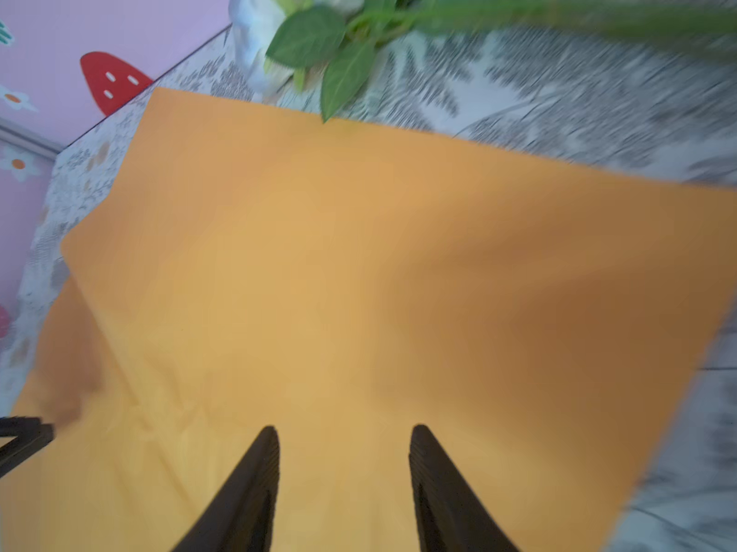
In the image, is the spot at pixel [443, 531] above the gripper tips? No.
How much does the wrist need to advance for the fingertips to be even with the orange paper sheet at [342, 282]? Around 10.8 cm.
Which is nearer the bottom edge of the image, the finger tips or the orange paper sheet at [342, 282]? The finger tips.
